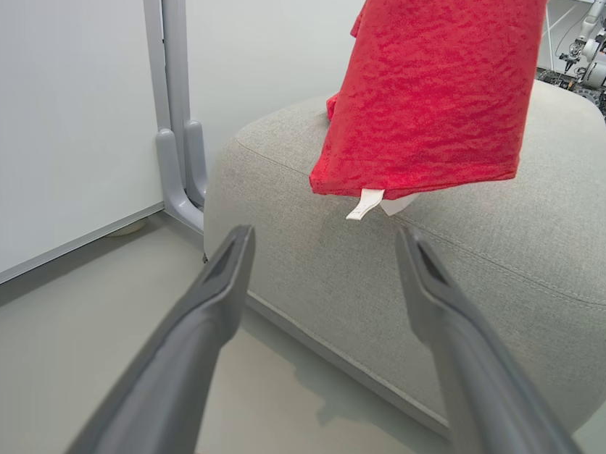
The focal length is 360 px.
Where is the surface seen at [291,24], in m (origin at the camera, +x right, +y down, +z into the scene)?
(-0.026, -0.492, 0.868)

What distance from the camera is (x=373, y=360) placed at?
17.61 inches

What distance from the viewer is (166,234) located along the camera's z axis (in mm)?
830

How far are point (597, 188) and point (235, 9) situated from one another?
0.722 metres

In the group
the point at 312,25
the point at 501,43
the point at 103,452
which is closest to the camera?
the point at 103,452

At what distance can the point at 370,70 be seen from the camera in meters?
0.264

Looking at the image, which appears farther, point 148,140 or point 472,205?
point 148,140

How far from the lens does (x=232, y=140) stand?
52.2 cm

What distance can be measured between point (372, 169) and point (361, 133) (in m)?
0.029

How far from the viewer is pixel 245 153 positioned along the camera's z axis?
49.3 cm

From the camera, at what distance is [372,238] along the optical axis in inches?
15.50

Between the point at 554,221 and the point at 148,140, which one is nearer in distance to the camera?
the point at 554,221

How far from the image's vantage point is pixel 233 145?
510 millimetres

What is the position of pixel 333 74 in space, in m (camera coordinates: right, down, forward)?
(0.097, -0.468, 1.097)

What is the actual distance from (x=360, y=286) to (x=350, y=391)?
9.84 inches

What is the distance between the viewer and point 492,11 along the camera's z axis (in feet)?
0.717

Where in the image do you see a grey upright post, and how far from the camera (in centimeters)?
(177, 114), 74.2 centimeters

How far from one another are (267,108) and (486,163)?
773mm
